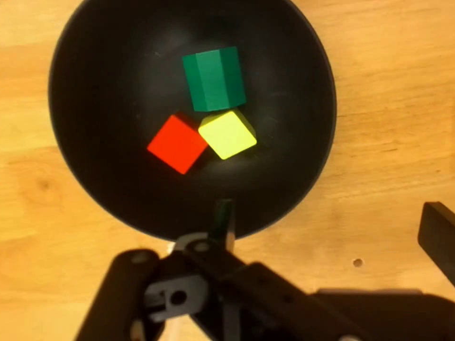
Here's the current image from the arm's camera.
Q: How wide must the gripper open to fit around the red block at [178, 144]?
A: 3.4 centimeters
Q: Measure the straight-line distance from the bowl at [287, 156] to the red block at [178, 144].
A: 8.1 centimeters
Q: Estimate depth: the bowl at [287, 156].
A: 26.0 centimeters
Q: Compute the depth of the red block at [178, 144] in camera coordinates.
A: 25.5 centimeters
